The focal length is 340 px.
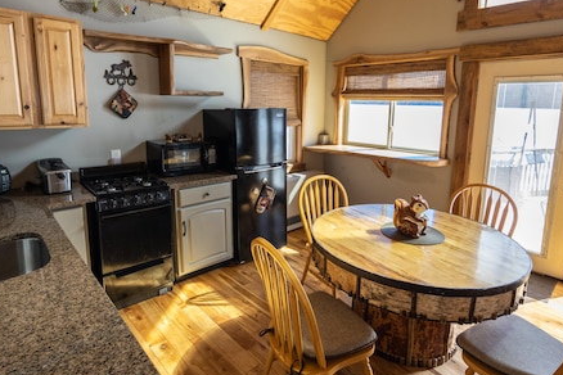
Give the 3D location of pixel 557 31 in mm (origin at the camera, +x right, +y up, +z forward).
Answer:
(2168, 1230, 2493)

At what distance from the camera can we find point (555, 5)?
2.44 metres

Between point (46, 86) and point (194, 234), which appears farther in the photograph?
point (194, 234)

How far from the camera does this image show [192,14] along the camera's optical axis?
3.08 meters

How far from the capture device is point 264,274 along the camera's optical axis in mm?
1575

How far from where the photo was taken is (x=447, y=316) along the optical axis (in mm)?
1484

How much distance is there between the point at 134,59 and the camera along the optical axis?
2.88m

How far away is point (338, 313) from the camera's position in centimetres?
179

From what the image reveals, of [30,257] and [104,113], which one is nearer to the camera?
[30,257]

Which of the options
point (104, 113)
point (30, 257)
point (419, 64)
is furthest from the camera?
point (419, 64)

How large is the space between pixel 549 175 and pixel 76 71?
377 cm

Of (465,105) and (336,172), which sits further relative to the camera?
(336,172)

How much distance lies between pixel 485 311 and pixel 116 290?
2390 millimetres

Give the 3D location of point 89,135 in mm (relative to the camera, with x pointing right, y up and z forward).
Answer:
(-1571, 440, 2800)

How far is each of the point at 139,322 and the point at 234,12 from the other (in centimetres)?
285

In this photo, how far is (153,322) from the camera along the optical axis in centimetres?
254

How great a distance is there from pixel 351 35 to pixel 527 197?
2.52 metres

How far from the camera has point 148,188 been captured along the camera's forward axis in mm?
2625

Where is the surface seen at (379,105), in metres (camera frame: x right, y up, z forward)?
(1.19, 0.99, 3.96)

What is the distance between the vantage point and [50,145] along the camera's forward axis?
2.64 meters

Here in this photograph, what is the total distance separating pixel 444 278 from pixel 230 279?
2.00 m

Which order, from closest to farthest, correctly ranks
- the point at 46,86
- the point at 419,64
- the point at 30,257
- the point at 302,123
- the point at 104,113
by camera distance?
the point at 30,257, the point at 46,86, the point at 104,113, the point at 419,64, the point at 302,123

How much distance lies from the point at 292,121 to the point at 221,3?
1.57 meters
